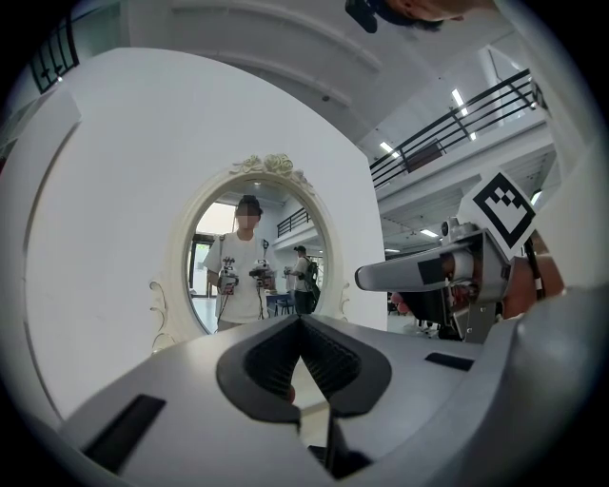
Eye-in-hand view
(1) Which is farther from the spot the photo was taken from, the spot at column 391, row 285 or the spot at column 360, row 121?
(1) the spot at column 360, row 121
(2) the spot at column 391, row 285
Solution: (1) the spot at column 360, row 121
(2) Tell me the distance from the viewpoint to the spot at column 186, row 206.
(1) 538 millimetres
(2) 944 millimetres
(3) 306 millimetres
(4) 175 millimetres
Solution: (3) 306 millimetres
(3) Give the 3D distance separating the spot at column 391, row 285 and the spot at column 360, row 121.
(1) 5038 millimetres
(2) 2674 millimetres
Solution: (1) 5038 millimetres
